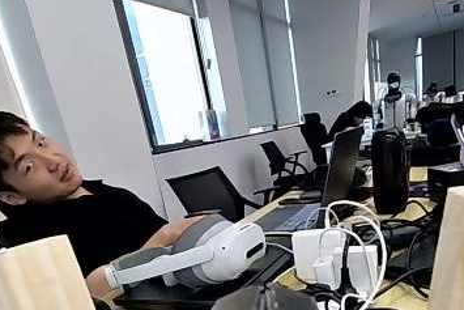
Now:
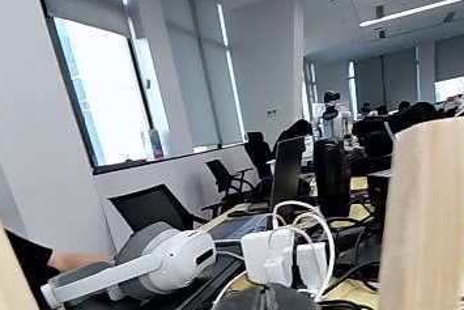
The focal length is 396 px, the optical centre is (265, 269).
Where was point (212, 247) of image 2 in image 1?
[262, 240]
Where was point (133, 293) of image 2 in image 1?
[186, 281]
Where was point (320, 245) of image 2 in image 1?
[372, 248]
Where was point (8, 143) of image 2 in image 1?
[77, 124]
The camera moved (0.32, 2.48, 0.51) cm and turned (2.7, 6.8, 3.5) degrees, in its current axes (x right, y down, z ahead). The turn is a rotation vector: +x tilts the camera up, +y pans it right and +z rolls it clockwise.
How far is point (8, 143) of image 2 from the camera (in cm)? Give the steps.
In image 1: (77, 124)
Lens distortion: small
Without the rotation = (77, 124) rotated by (-2.7, -6.8, -3.5) degrees = (11, 150)
Disparity in y = 150 - 143 = 7 px, too small to triangulate
Estimated depth ≈ 139.9 cm
